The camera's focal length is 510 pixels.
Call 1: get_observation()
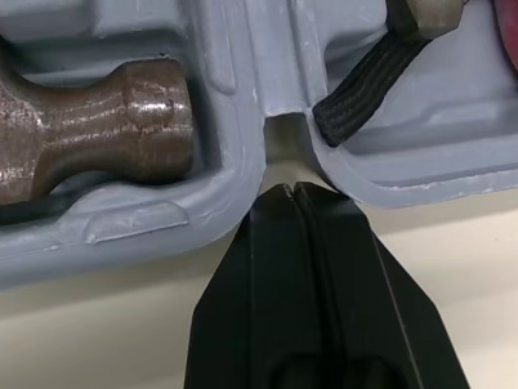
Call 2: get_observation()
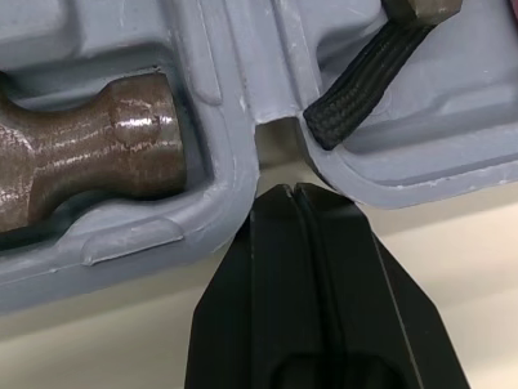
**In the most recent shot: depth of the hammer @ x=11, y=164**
Depth: 76 millimeters.

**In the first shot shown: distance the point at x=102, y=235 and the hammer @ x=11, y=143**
I'd say 19 millimeters.

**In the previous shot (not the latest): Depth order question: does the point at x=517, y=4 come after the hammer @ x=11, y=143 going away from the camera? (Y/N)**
Y.

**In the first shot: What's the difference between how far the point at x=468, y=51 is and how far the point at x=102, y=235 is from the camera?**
Roughly 33 millimeters.

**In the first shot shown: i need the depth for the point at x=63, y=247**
Its depth is about 75 millimeters.

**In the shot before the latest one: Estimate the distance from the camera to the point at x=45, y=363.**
I'd say 98 millimeters.

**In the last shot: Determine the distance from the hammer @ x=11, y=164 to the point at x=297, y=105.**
~45 millimeters

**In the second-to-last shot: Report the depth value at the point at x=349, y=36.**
87 millimeters.

